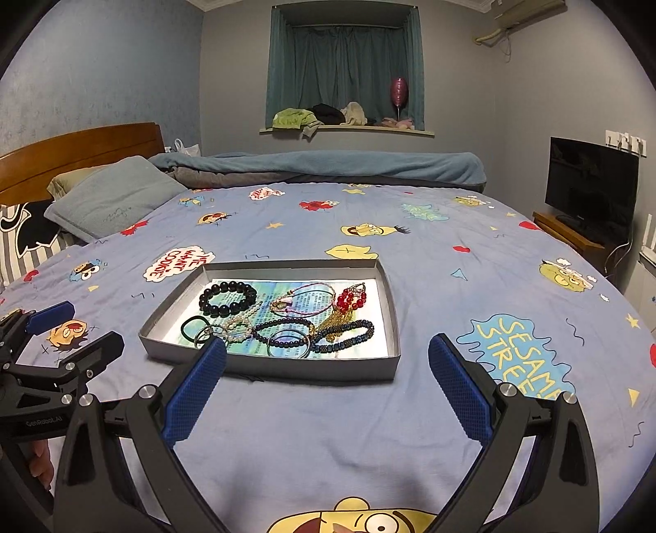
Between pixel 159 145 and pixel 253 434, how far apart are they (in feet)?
6.659

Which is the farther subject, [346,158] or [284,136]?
[284,136]

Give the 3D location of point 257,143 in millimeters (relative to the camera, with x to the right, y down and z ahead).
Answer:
(-653, -1201, 2157)

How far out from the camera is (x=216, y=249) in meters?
0.533

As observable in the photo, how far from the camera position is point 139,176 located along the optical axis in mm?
946

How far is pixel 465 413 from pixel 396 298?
10.81 inches

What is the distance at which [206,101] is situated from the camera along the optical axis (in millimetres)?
1922

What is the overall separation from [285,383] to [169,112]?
2.319 meters

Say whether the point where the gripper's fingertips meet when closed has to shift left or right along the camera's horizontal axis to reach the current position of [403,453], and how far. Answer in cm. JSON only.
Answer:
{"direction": "right", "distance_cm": 6.0}

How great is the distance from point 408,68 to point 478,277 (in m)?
2.539

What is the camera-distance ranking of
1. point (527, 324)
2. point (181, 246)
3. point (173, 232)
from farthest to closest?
point (173, 232), point (181, 246), point (527, 324)

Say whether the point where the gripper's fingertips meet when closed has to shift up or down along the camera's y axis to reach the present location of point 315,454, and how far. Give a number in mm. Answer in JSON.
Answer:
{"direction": "down", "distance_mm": 106}

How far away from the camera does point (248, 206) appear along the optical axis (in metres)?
0.841

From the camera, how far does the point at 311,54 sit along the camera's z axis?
6.897ft

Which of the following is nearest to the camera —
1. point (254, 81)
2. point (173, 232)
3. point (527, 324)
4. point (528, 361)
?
point (528, 361)

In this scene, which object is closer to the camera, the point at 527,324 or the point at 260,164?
the point at 527,324

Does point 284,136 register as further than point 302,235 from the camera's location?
Yes

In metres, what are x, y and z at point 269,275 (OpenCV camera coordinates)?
(-0.088, 0.011, 0.397)

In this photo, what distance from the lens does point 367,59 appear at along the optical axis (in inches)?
82.39

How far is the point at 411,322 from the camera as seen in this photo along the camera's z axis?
29.3 cm

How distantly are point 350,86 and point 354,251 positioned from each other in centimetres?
271.1

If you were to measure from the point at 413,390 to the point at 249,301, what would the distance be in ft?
0.796

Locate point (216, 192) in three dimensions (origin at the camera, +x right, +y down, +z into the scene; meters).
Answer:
(-0.490, -0.342, 1.032)

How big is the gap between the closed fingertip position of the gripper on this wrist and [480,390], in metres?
0.082

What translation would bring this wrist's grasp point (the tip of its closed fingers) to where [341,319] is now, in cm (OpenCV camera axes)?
(1.9, 2.7, 18.2)

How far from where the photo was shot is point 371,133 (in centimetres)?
204.4

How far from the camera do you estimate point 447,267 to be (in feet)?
1.333
